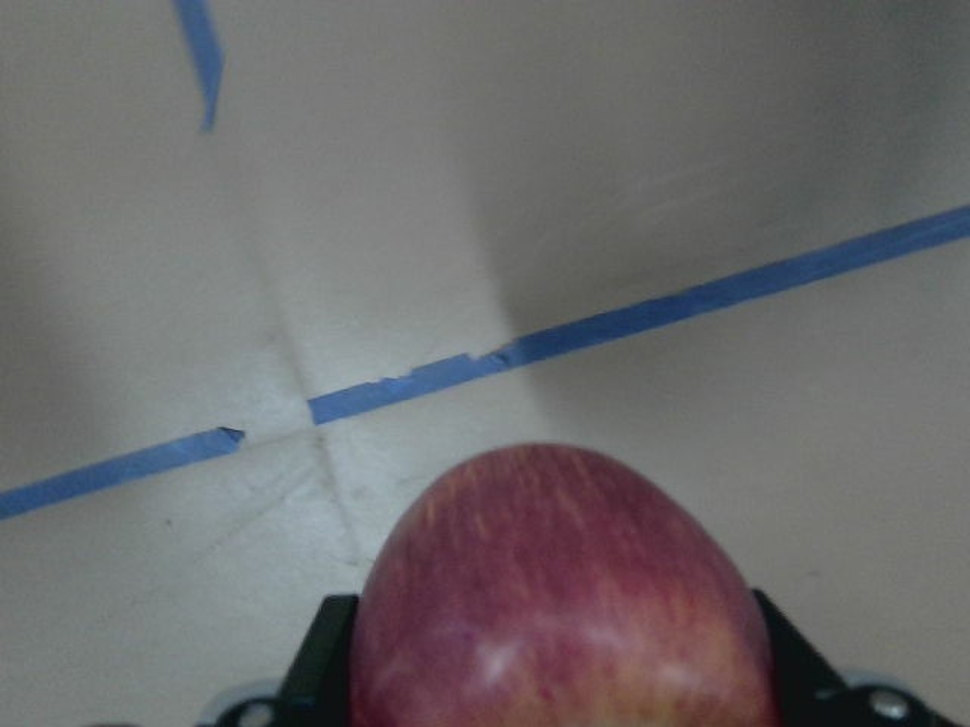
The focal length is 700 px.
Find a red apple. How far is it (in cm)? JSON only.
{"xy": [543, 591], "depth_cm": 12.3}
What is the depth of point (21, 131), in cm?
23.0
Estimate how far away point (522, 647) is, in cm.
12.0
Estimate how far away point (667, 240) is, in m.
0.229
